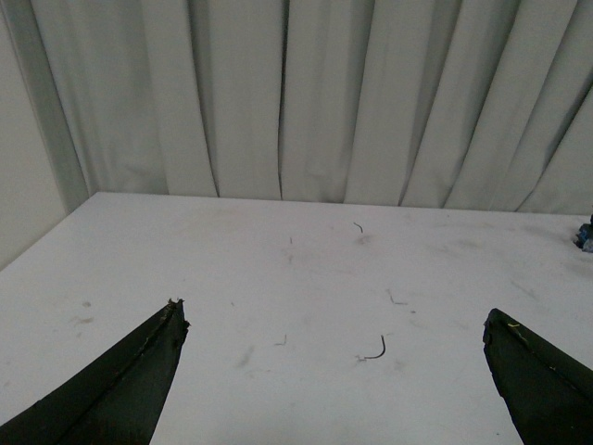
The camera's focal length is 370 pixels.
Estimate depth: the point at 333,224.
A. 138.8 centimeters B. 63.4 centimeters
B.
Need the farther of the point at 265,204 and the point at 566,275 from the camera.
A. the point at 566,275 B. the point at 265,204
B.
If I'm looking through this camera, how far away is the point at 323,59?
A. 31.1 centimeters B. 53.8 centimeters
B.
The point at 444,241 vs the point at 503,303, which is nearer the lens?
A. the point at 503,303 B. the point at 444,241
A.
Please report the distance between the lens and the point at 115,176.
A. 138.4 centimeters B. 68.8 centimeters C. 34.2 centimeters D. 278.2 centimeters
B.
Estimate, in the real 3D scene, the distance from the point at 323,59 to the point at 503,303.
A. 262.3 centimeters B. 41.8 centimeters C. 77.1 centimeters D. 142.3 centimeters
B.
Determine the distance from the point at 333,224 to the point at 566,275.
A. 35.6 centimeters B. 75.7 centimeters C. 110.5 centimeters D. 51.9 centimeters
A.
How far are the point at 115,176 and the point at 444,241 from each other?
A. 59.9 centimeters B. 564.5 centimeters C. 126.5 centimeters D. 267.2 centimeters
A.
